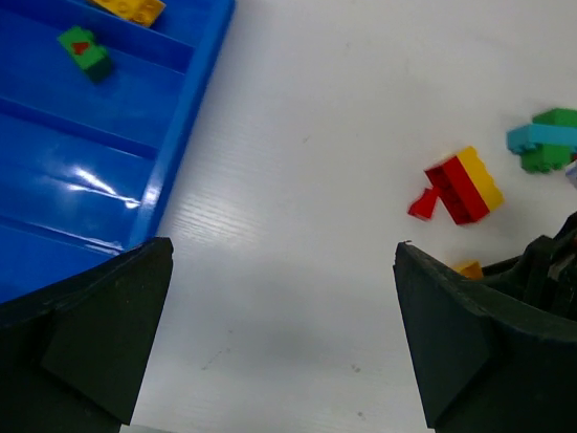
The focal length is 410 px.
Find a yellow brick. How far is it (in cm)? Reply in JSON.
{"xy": [484, 183], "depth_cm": 38.1}
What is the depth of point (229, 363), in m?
0.347
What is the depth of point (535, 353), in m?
0.061
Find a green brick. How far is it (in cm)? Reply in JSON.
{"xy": [561, 116], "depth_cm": 40.9}
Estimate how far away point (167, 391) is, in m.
0.335
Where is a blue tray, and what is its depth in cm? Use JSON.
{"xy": [70, 158], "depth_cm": 33.4}
